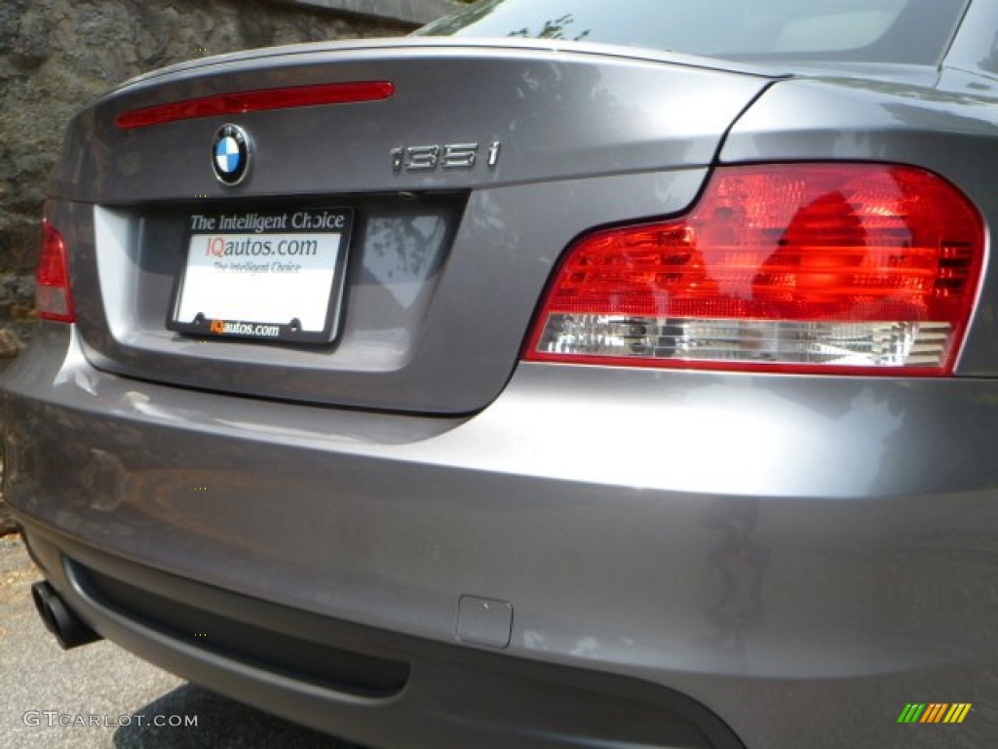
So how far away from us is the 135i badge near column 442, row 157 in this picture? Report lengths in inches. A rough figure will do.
Approximately 81 inches.
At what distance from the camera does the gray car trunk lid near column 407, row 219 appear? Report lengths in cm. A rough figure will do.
Approximately 212 centimeters.
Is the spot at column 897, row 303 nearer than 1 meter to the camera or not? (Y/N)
N.
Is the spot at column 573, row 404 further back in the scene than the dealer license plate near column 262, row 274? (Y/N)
N.
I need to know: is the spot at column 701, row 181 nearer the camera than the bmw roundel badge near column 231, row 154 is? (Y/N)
Y.
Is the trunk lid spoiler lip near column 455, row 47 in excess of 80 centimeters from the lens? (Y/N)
Y.
